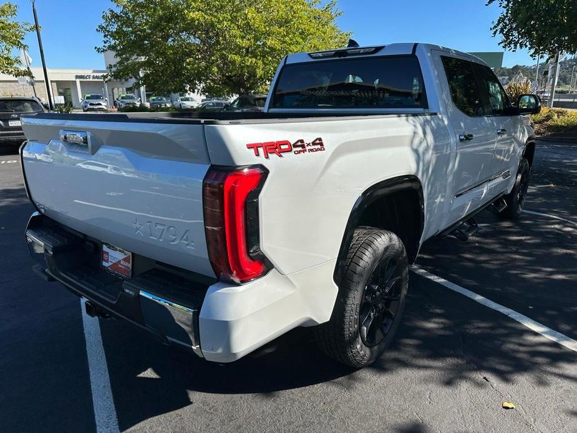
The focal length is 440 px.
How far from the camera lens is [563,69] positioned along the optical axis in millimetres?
45500

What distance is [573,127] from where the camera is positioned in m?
16.4

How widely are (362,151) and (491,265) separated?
2.95 m

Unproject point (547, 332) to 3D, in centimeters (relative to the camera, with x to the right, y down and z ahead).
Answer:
(195, 87, 332)

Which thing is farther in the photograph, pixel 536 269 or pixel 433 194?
pixel 536 269

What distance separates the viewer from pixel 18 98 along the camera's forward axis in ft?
41.3

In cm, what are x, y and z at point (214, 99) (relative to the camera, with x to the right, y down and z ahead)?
(-644, -1015, 3825)

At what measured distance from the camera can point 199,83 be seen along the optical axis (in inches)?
702

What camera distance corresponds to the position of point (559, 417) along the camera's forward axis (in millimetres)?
2447

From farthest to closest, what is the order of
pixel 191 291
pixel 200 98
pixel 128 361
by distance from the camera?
pixel 200 98
pixel 128 361
pixel 191 291

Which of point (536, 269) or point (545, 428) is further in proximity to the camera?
point (536, 269)

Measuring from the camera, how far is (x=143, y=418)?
2492 mm

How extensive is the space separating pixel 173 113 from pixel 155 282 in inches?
102

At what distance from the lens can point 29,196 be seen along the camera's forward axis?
3.28 metres

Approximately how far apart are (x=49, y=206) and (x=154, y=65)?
15.5 metres

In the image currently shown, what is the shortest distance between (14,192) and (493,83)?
26.7 feet

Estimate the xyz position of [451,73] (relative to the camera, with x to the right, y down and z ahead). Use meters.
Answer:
(1.45, -1.26, 3.90)

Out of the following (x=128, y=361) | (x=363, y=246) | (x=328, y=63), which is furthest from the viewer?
(x=328, y=63)

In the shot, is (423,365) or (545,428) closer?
(545,428)

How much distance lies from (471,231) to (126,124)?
3470mm

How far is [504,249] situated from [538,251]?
0.35 m

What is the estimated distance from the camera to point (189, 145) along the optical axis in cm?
187

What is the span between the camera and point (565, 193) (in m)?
7.93
